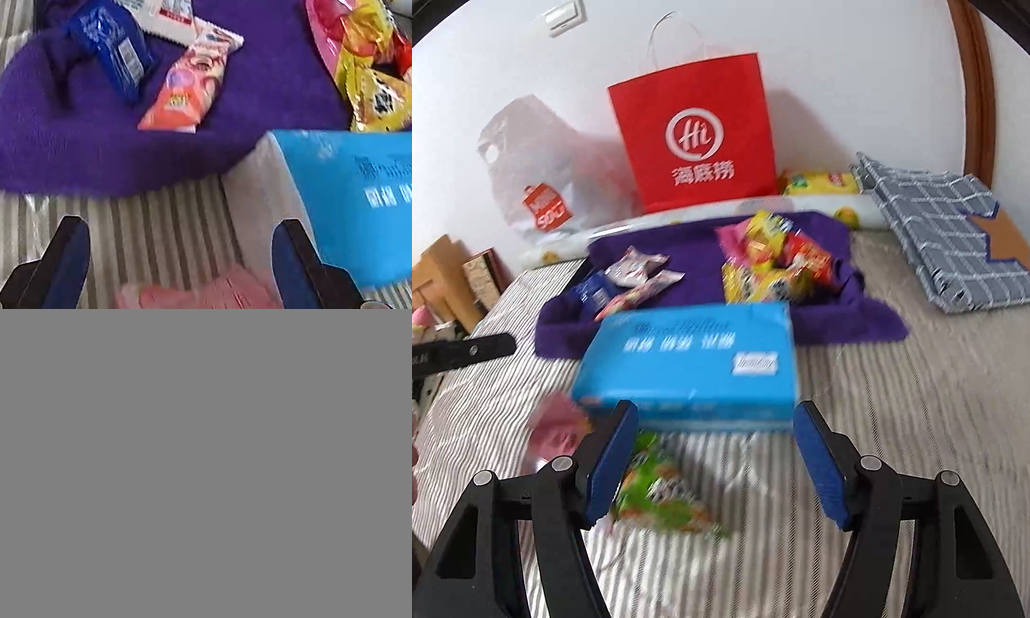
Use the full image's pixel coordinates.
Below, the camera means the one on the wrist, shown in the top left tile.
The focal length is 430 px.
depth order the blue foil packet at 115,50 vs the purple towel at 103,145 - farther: blue foil packet
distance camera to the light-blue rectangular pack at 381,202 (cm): 19.1
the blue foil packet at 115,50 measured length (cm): 5.7
